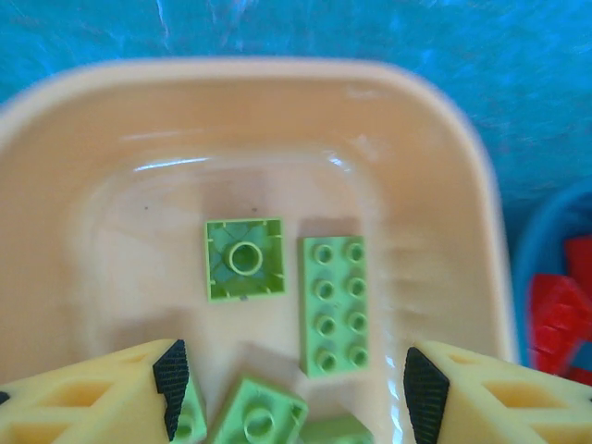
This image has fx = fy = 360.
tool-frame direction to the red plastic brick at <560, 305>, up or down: down
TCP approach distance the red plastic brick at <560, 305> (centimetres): 8.8
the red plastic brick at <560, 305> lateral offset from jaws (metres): right 0.142
